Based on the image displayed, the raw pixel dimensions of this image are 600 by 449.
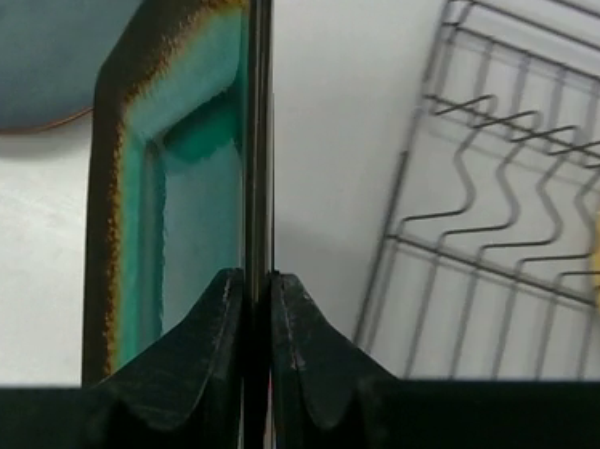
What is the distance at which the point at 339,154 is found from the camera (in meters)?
0.47

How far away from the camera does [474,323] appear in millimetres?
461

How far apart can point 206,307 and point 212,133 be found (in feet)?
0.20

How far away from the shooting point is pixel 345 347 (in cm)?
9.6

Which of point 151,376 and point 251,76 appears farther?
point 251,76

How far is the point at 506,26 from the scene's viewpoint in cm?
50.7

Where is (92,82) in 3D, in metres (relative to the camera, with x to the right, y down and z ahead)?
(-0.140, -0.096, 0.413)

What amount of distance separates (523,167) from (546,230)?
0.05m

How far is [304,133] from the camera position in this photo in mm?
464

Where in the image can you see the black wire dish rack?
[518, 132]

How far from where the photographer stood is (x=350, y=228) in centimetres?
45.9

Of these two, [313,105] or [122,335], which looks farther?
[313,105]

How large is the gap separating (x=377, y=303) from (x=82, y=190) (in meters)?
0.22

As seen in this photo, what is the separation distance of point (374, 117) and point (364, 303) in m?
0.14

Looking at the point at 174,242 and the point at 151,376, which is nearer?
the point at 151,376

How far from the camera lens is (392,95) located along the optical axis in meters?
0.48

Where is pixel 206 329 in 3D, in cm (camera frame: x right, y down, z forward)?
(-1.5, 1.7, 10.3)

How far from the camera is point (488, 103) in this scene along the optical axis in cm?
49.3
